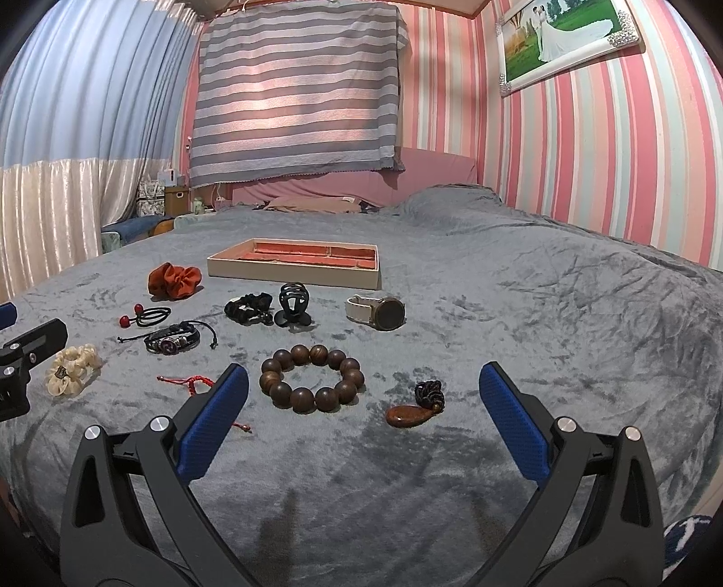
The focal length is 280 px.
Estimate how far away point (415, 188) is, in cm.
205.8
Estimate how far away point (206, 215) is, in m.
1.934
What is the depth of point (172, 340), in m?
0.243
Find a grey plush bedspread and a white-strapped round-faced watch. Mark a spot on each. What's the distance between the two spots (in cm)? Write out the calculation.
Grey plush bedspread: pixel (520, 292), depth ≈ 45.5 cm
White-strapped round-faced watch: pixel (377, 312), depth ≈ 34.7 cm
Gap across the image ≈ 27.3 cm
Depth gap = 45.5 - 34.7 = 10.8 cm
Total distance = sqrt(gap across the image^2 + depth gap^2) = sqrt(27.3^2 + 10.8^2) = 29.4 cm
